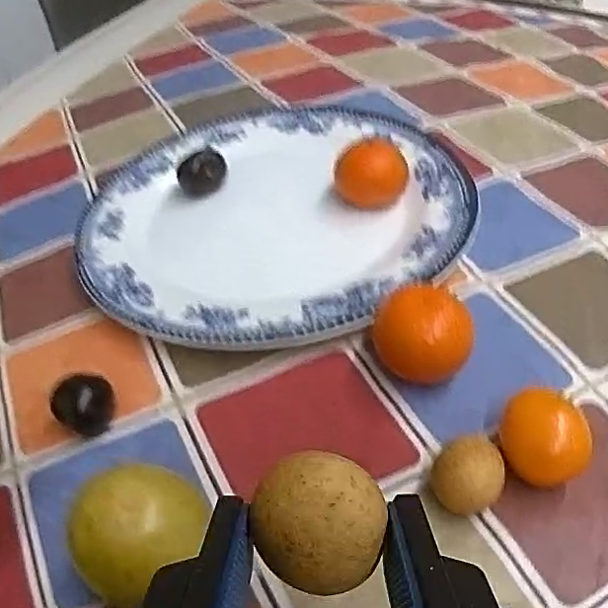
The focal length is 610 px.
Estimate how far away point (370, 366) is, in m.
0.251
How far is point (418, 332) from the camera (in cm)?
22.3
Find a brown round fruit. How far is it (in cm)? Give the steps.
Position in the image: (319, 535)
Edges: (253, 523), (387, 523)
Apparent size = 387 − 253 = 134 px
Physical size ≈ 2.5 cm
Distance = focal length × physical size ÷ apparent size = 610 × 2.5 ÷ 134 = 11.4 cm
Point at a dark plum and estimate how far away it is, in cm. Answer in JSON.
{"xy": [82, 405], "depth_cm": 22.4}
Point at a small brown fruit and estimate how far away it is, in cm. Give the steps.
Position in the image: (467, 473)
Edges: (437, 501), (499, 450)
Apparent size = √((499 − 437)² + (501 − 450)²) = 80 px
Physical size ≈ 2.7 cm
Distance = focal length × physical size ÷ apparent size = 610 × 2.7 ÷ 80 = 20.6 cm
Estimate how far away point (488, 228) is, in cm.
30.8
